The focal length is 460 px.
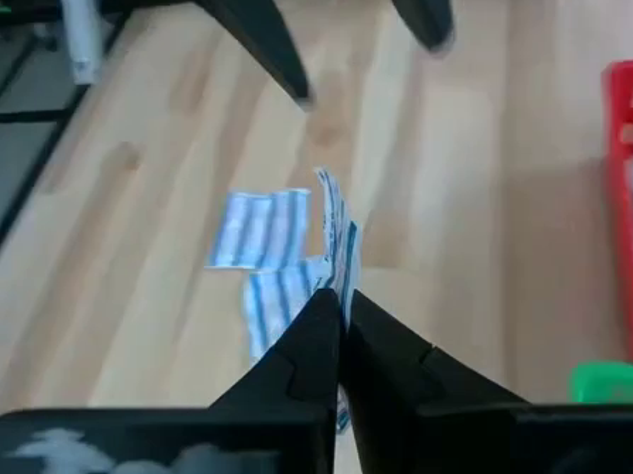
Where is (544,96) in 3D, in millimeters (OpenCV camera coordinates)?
(150, -92, 305)

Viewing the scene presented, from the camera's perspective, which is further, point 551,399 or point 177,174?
point 177,174

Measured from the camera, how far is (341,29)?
39.0cm

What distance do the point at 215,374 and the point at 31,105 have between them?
2.202m

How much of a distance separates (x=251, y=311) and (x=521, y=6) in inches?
11.93

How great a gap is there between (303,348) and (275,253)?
8.75 inches

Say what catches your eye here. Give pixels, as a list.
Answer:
- blue-striped packet [334,245]

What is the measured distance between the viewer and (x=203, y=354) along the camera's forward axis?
0.274 metres

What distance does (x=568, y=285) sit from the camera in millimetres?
243

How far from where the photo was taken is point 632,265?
187 mm

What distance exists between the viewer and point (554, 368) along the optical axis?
226mm

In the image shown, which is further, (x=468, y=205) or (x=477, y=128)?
(x=477, y=128)

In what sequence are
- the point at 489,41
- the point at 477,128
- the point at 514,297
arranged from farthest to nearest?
1. the point at 489,41
2. the point at 477,128
3. the point at 514,297

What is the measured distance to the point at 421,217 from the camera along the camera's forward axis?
0.283m

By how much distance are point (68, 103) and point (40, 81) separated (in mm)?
2020

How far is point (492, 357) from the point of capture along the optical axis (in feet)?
0.772

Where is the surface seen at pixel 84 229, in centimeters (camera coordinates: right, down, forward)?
(-17.9, -0.5, 34.8)

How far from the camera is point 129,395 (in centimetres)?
27.2
